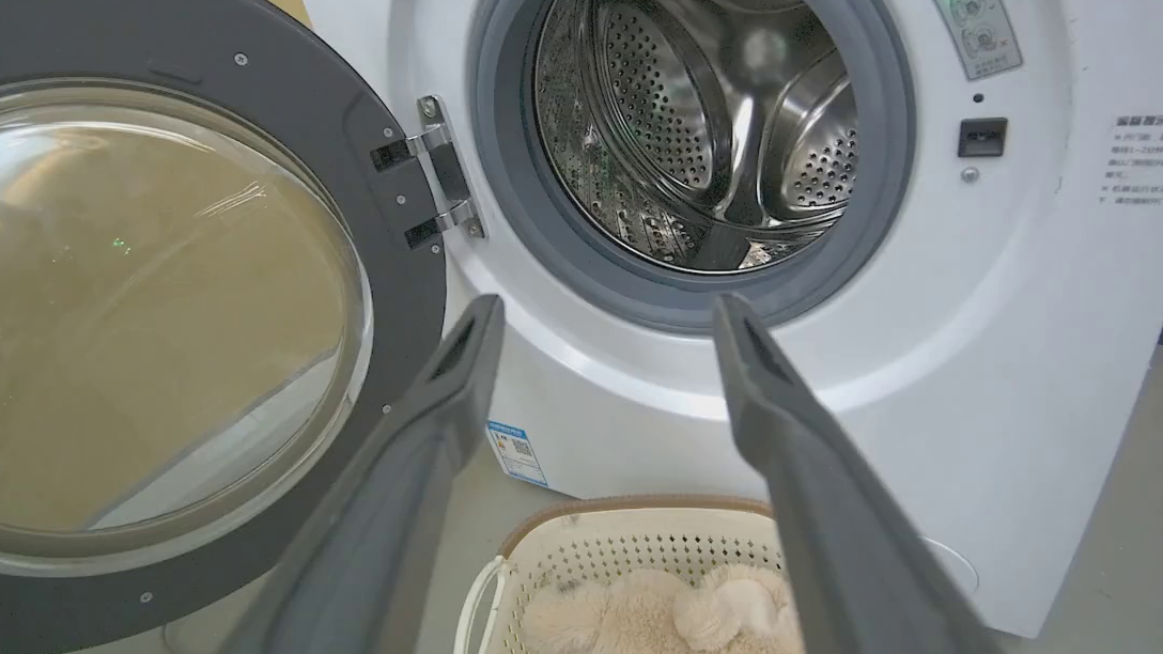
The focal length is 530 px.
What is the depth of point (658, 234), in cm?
75.7
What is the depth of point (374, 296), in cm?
45.6
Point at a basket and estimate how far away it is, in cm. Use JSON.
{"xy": [588, 540], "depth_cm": 53.2}
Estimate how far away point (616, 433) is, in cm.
56.2
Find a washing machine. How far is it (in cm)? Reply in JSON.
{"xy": [902, 206], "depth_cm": 32.8}
